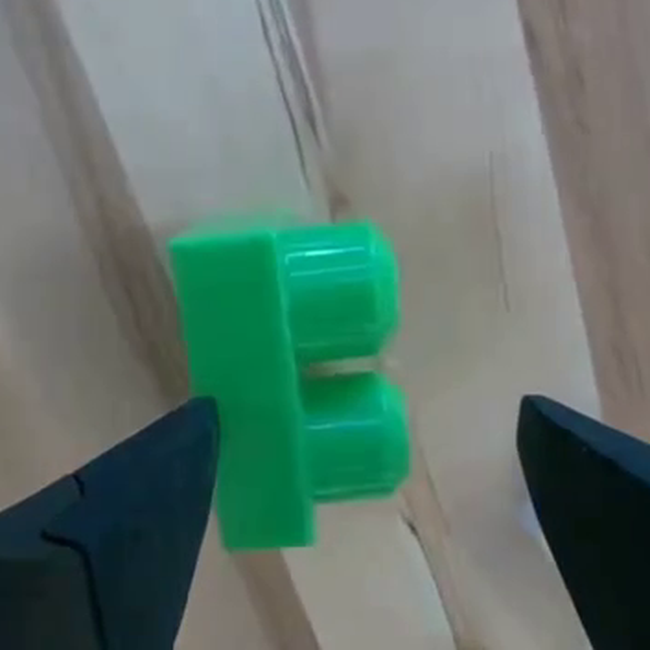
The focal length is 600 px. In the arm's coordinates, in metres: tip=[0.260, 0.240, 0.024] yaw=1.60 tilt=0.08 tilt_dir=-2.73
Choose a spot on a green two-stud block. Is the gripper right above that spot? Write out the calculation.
Green two-stud block: at (286, 385)
Where the gripper would land: (372, 415)
Error right in the picture ≈ -0.016 m
Error up in the picture ≈ 0.007 m
Picture right, in the arm's axes = (cos(yaw), sin(yaw)) = (cos(1.60), sin(1.60)) = (-0.029, 1.000)
Picture up, in the arm's axes = (-sin(yaw), cos(yaw)) = (-1.000, -0.029)
Move = error right × picture right + error up × picture up = -0.016 × (-0.029, 1.000) + 0.007 × (-1.000, -0.029) = (-0.007, -0.016) m
Goal = tip + move = (0.260, 0.240) + (-0.007, -0.016) = (0.253, 0.224) m
Length of the move = √((-0.007)² + (-0.016)²) = 0.017 m
Lined up (within 0.02 m)? 0.017 < 0.02, so yes
